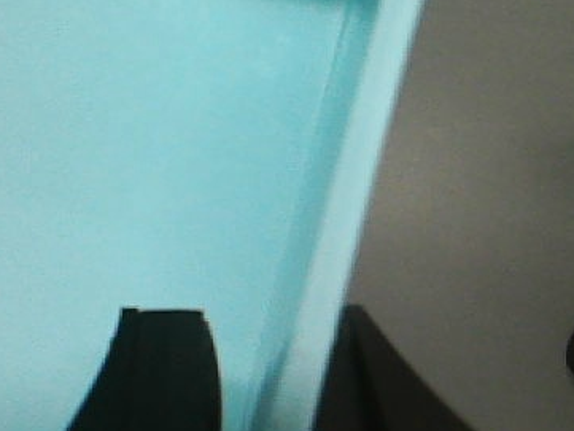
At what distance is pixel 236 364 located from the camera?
0.20 m

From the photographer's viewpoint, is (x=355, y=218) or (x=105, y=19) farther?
(x=105, y=19)

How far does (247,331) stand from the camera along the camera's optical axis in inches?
7.76

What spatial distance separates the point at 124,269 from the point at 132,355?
0.266 ft

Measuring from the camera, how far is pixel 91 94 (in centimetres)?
18.2

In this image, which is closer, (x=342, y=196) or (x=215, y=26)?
(x=342, y=196)

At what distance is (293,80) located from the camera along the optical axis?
0.19 m

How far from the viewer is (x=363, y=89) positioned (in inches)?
4.53

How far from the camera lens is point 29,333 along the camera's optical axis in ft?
0.60

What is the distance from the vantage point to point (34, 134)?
0.18m

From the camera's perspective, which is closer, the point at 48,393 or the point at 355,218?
the point at 355,218

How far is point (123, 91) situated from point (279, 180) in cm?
4.4

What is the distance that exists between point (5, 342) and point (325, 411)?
11.5cm

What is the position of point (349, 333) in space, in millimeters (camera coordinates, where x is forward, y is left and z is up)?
(107, -8, -15)

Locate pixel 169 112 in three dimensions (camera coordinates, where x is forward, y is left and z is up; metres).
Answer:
(0.185, 0.028, 0.025)

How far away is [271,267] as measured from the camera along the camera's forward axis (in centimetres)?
19.8

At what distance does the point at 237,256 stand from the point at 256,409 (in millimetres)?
80

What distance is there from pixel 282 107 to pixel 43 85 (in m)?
0.06

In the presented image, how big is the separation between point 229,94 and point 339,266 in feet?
0.31

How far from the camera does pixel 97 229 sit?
0.595 ft

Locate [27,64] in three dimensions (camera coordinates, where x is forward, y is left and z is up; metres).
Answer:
(0.181, 0.061, 0.036)
